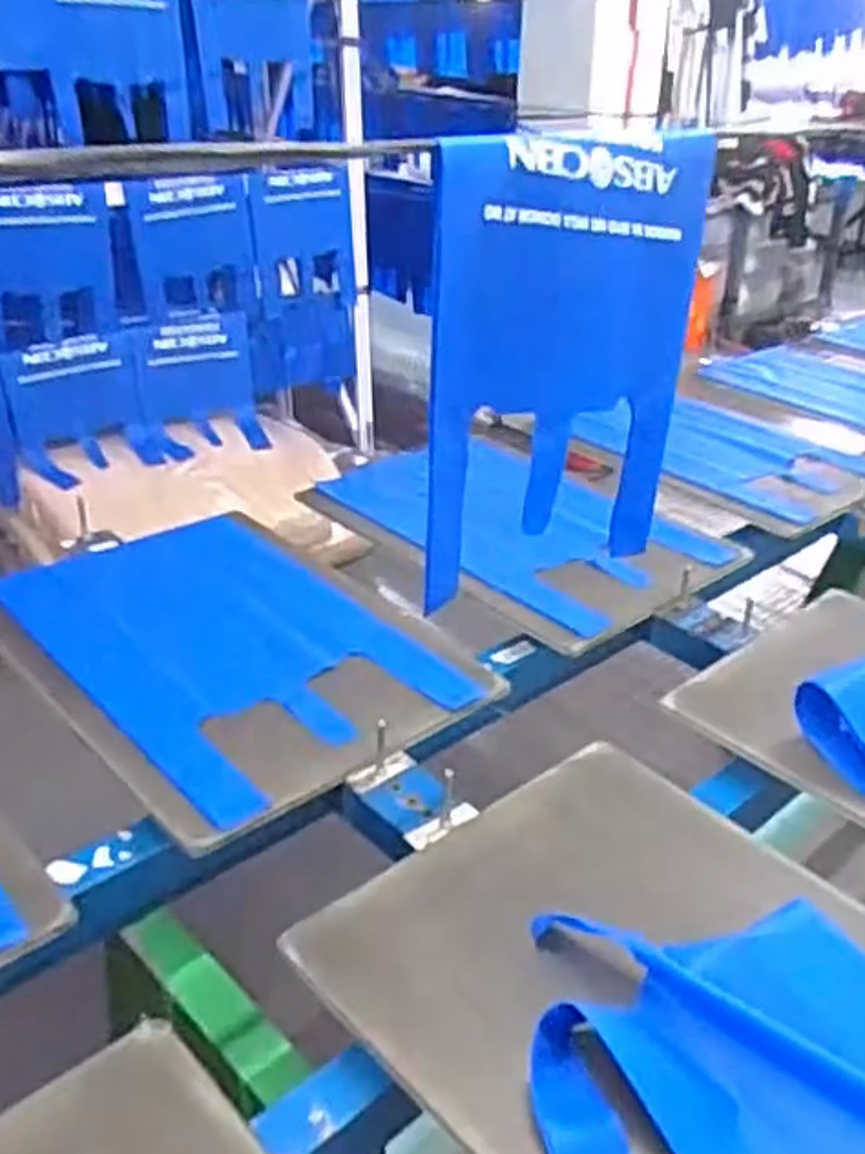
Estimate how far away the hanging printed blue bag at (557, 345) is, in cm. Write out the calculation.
Edges: (452, 137), (440, 608)
Physical size: about 42.4 cm
Size in pixels = sqrt((452 - 440)^2 + (608 - 137)^2) = 471 px
Focal length: about 1020 px
Depth = focal length * physical size / size in pixels = 1020 * 42.4 / 471 = 91.8 cm
